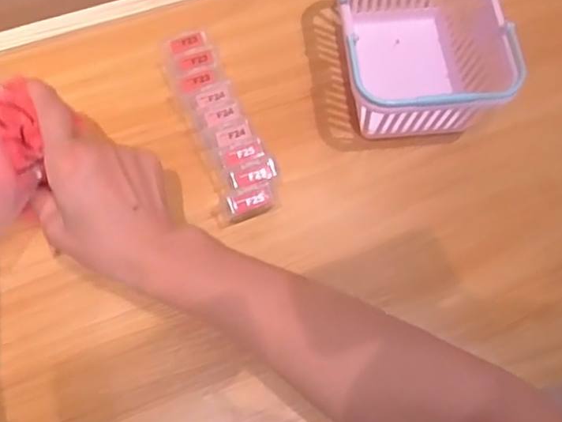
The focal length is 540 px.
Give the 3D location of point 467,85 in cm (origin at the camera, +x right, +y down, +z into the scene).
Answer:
(16.3, -11.0, 47.2)

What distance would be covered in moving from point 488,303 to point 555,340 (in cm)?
5.3

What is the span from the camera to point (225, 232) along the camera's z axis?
1.451 ft

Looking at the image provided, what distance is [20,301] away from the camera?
0.419m

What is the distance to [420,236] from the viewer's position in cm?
44.6

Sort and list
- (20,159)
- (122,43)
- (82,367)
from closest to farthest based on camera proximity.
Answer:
(20,159) < (82,367) < (122,43)

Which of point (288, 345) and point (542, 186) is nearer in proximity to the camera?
point (288, 345)

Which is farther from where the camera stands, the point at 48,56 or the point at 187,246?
the point at 48,56

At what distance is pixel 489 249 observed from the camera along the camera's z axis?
1.433ft

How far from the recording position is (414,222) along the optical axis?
44.9cm

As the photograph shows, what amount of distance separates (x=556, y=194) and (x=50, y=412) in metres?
0.570

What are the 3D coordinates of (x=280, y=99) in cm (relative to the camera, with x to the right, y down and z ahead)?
(0.0, -10.0, 48.8)

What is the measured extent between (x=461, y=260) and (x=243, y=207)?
0.595 ft

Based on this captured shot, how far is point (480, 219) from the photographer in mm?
445

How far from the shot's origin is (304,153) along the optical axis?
0.472m

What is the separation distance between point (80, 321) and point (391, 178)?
0.903ft

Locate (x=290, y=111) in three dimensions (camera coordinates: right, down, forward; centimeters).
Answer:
(0.8, -8.9, 48.3)

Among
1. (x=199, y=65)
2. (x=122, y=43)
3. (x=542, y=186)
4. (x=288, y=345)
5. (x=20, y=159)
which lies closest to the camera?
(x=288, y=345)

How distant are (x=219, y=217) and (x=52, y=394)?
0.591 ft

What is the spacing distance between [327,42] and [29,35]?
0.274 m

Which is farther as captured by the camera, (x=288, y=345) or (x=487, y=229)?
(x=487, y=229)

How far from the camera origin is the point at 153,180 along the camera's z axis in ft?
1.239

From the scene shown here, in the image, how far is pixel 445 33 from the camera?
0.500 meters
